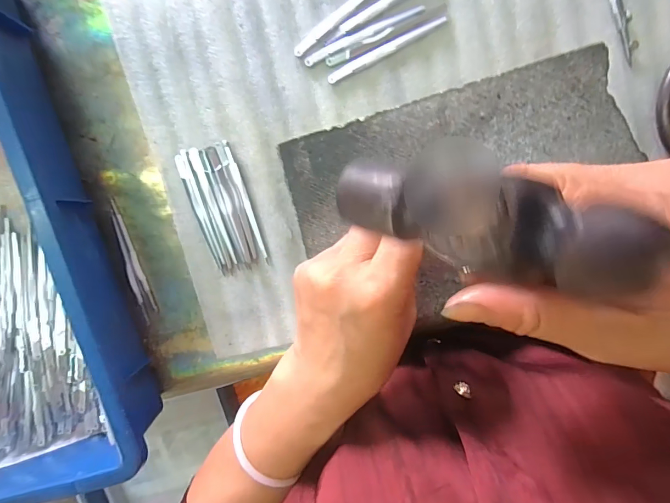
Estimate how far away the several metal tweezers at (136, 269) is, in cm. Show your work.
Edges: (110, 198), (156, 313)
Physical span parallel to the image plane: about 11.2 cm
Apparent span = sqrt((156 - 110)^2 + (313 - 198)^2) = 124 px
Focal length: about 370 px
Depth = focal length * physical span / apparent span = 370 * 11.2 / 124 = 33.4 cm
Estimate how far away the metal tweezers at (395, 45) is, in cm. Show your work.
Edges: (327, 80), (448, 19)
Physical span parallel to the image plane: about 10.9 cm
Apparent span = sqrt((448 - 327)^2 + (80 - 19)^2) = 136 px
Depth = focal length * physical span / apparent span = 370 * 10.9 / 136 = 29.7 cm
